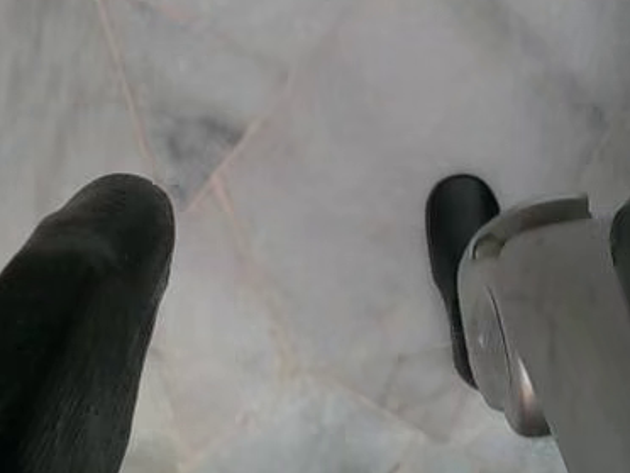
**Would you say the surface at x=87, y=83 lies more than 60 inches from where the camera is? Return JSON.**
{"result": false}

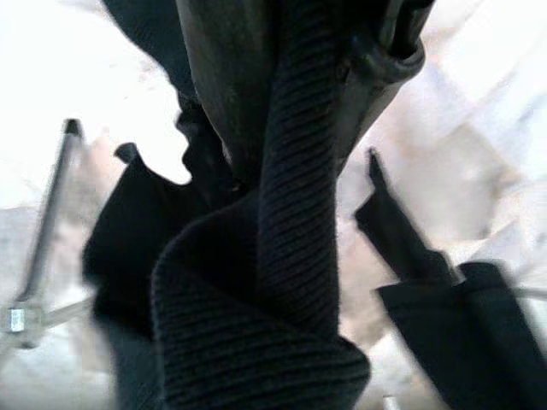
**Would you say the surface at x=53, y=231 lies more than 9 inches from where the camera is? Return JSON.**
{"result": true}

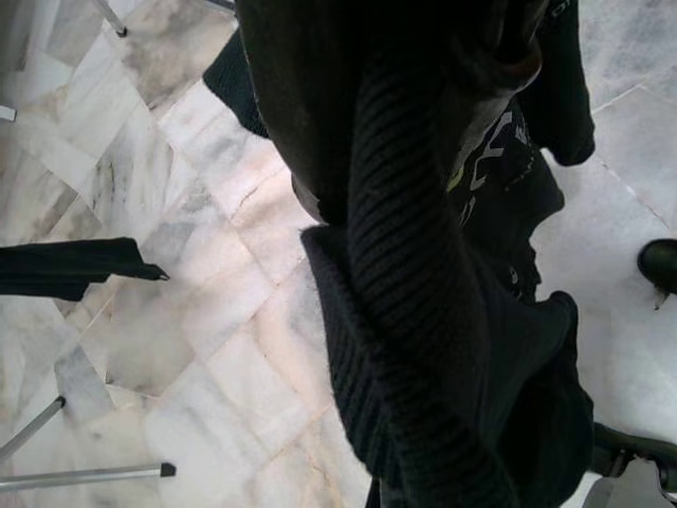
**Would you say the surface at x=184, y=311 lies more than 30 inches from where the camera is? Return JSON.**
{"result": true}

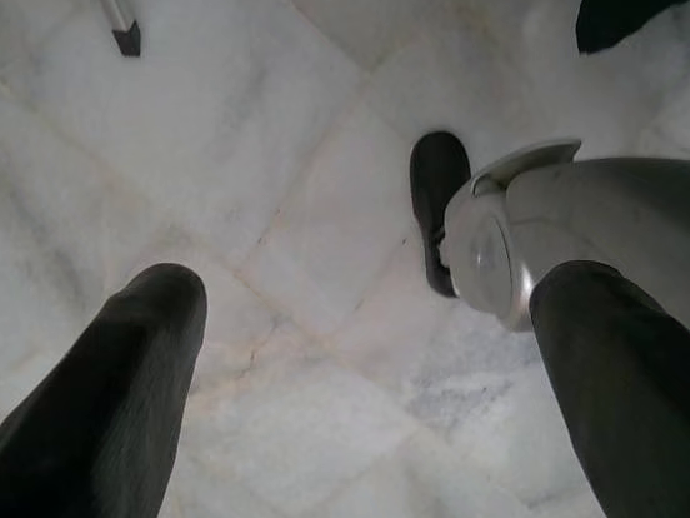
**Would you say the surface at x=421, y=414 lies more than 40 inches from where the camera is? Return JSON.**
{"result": false}

